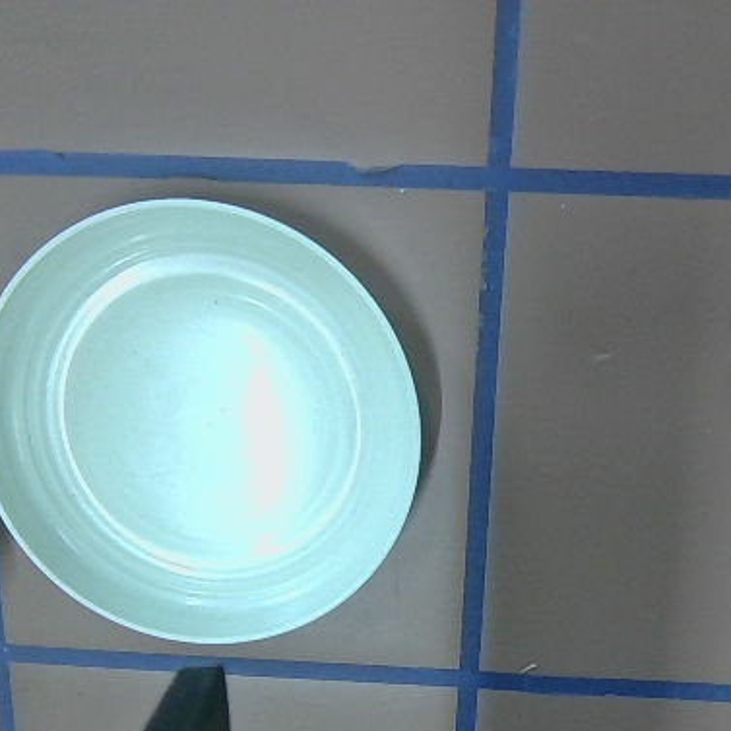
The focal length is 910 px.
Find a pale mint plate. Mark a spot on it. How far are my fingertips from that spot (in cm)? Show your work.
Where the fingertips would meet: pixel (500, 682), depth ~ 15.9 cm
Pale mint plate: pixel (196, 408), depth ~ 40.7 cm
Forward = object depth - fingertip depth = 40.7 - 15.9 = 24.8 cm
Right of the fingertips ~ -11.8 cm
Down from the fingertips ~ -6.3 cm
Straight-line distance = sqrt(forward**2 + right**2 + down**2) = sqrt(24.8**2 + (-11.8)**2 + (-6.3)**2) = 28.2 cm
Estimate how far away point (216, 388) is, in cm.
40.5
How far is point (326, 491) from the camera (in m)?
0.413
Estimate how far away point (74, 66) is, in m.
0.377
